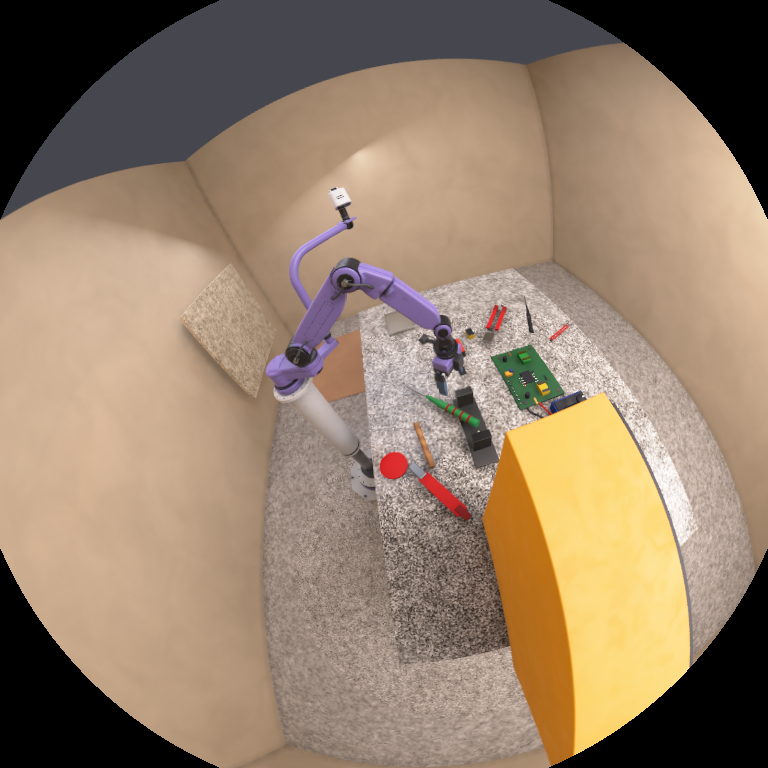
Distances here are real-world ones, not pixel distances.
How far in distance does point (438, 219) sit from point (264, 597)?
11.840 feet

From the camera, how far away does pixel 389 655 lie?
794 millimetres

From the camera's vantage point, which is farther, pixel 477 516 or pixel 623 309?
pixel 623 309

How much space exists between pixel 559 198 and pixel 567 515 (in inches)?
129.41

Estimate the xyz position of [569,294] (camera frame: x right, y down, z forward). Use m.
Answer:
(1.986, -0.958, 2.065)

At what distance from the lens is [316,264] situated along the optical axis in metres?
2.403

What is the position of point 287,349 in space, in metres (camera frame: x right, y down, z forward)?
(-0.276, -0.099, 0.681)

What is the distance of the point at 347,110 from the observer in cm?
124.6

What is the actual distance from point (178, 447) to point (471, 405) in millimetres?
1547

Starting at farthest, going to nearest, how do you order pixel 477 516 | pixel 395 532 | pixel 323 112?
pixel 323 112 → pixel 395 532 → pixel 477 516

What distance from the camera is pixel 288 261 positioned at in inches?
91.32

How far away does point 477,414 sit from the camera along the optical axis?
83.6 cm

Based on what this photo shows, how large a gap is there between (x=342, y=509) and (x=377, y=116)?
320.7 centimetres

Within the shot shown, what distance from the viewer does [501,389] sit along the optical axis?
34.56 inches

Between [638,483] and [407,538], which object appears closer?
[638,483]

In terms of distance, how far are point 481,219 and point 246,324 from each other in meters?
2.569

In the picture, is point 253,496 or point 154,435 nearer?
point 154,435

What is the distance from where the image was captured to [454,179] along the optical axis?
1.842m

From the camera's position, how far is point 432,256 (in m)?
2.484

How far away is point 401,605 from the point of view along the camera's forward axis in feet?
1.706

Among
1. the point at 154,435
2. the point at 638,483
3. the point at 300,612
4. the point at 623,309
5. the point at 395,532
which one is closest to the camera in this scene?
the point at 638,483

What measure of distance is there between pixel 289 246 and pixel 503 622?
3021 mm

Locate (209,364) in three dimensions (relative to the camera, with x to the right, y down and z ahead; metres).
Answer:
(-1.277, -0.143, 1.533)
